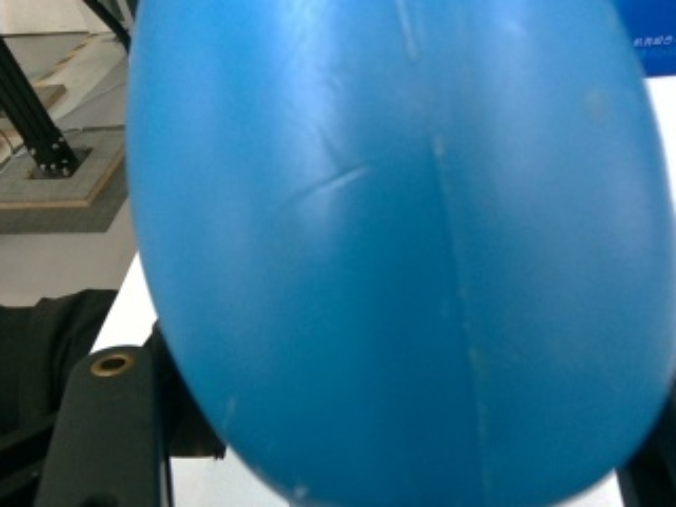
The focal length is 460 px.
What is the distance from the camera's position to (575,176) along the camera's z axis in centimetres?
4.9

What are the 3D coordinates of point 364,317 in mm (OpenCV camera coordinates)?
(3, 7, 49)

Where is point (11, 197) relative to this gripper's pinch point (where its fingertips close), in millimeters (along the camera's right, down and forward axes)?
(-1056, -187, 1332)

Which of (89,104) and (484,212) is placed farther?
(89,104)

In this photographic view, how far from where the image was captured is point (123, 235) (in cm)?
129.7

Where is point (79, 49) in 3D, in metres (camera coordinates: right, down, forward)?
(-1.371, -1.081, 2.386)

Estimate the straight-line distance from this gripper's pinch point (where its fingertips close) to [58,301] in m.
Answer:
0.37

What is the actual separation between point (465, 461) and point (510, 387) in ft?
0.03

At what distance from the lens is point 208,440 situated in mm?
80

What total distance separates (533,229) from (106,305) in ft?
1.34

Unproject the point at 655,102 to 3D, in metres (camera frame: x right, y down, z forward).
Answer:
(0.223, -0.106, 0.324)

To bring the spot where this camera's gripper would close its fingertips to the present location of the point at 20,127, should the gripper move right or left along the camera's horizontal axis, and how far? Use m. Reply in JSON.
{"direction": "left", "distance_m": 1.008}

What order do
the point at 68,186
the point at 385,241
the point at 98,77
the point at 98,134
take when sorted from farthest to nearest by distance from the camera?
the point at 98,77 > the point at 98,134 > the point at 68,186 > the point at 385,241

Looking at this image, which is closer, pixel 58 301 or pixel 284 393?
pixel 284 393

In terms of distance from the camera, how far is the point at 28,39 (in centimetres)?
262.3

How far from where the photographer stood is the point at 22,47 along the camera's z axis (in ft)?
8.26

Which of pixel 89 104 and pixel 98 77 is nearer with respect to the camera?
pixel 89 104

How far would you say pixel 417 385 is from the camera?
50 mm

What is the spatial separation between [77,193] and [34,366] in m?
1.28

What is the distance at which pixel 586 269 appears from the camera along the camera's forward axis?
0.165 ft

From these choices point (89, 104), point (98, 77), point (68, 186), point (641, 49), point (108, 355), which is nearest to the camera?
point (108, 355)

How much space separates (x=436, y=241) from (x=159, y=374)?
5.5 centimetres

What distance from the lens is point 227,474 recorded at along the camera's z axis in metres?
0.17

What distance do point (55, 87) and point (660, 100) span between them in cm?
236.0

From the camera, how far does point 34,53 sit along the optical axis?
2.42 metres

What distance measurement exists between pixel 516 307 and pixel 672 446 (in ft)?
0.12

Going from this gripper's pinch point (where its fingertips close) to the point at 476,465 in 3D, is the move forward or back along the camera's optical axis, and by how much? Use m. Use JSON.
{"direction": "back", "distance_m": 0.060}
